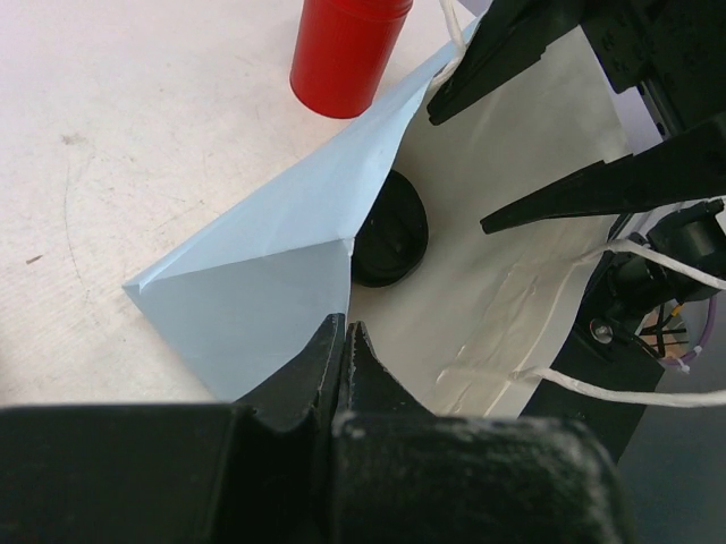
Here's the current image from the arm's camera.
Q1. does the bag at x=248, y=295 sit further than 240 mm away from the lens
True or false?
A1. false

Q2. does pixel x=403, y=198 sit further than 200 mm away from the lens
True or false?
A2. true

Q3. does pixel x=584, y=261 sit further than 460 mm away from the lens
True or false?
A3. false

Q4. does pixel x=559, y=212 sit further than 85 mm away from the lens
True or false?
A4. true

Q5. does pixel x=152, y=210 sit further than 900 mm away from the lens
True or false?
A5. false

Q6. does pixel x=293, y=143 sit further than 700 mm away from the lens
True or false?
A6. false

